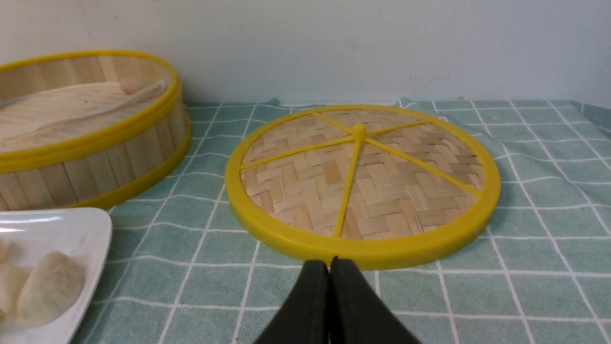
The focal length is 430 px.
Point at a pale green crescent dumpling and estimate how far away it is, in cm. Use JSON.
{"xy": [51, 289], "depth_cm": 29.1}
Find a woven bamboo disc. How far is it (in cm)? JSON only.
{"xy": [368, 182], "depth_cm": 37.9}
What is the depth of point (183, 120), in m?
0.469
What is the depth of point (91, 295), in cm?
29.3
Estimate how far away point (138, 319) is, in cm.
29.8
